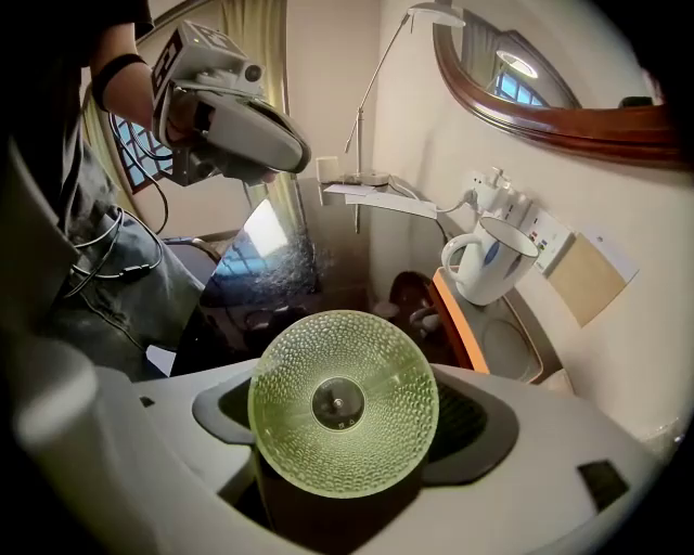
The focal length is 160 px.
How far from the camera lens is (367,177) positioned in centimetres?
55.8

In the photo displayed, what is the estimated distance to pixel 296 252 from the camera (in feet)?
0.930

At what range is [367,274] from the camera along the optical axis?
24.7cm

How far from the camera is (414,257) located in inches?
10.93

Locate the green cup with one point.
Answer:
(343,401)

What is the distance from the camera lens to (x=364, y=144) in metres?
1.002

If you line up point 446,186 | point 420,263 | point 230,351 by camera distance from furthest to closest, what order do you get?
point 446,186 > point 420,263 > point 230,351

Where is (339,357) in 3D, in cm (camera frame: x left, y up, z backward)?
(0.7, -4.5, -9.2)

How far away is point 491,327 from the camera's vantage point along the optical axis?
16.1cm

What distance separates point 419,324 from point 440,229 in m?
0.279

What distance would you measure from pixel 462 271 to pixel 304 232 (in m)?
0.295

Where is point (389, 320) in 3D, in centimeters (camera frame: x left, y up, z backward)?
(-4.8, -4.8, -19.5)

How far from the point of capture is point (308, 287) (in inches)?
8.98

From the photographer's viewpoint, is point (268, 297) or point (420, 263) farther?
point (420, 263)

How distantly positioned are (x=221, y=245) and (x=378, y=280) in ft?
6.461

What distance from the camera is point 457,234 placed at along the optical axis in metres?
0.347

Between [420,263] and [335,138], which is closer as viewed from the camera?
[420,263]

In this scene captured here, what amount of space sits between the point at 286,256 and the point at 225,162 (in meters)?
0.177
